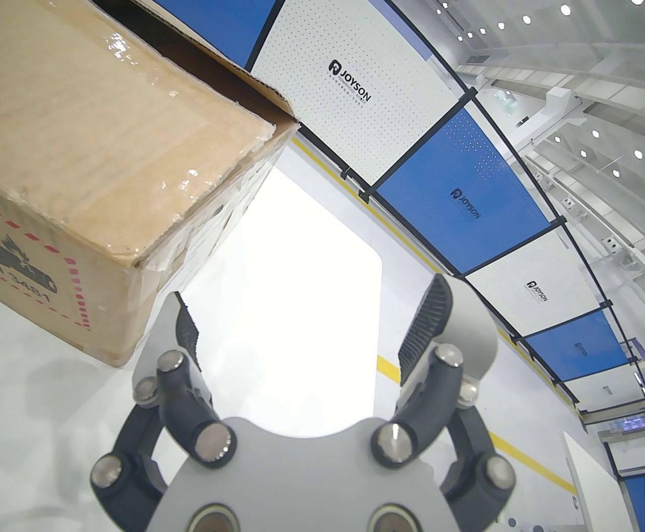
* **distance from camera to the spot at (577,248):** 221 centimetres.
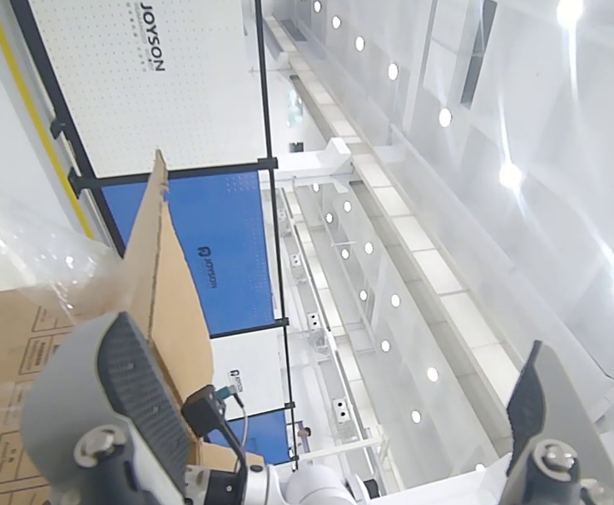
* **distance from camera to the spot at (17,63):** 196 centimetres.
